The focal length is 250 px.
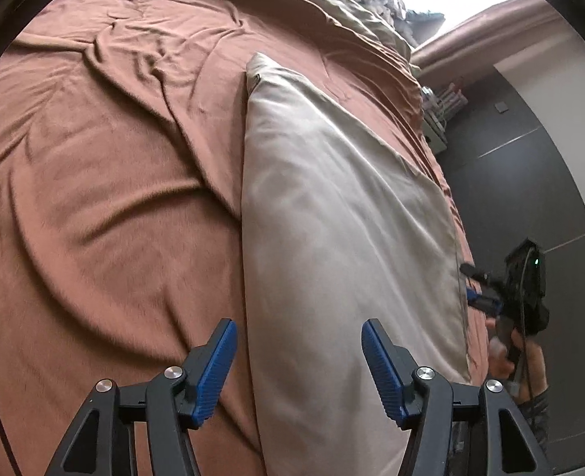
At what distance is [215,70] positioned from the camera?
8.41 inches

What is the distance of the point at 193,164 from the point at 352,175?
0.120 metres

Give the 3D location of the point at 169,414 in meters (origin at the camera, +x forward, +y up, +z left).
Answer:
(0.052, -0.048, 0.035)

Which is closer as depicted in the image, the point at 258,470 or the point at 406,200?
the point at 258,470

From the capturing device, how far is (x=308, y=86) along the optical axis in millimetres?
234

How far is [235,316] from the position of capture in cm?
14.6

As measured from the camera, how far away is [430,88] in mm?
1241

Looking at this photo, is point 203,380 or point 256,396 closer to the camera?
point 203,380

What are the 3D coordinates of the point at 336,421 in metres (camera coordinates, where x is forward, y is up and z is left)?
(0.102, -0.092, -0.022)

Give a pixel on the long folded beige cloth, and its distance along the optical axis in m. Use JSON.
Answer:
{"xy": [336, 235], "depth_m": 0.148}

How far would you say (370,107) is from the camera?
1.573 feet

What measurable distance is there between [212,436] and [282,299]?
92 mm

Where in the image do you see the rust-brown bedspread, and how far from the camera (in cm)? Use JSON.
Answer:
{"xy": [91, 177], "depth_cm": 11.4}

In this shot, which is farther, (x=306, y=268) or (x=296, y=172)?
(x=296, y=172)

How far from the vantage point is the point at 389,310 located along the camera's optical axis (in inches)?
6.06

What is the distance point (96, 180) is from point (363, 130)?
25.5 cm

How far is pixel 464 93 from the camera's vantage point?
1.276 m

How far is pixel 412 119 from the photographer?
61.6 cm

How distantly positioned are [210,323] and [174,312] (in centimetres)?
2.2
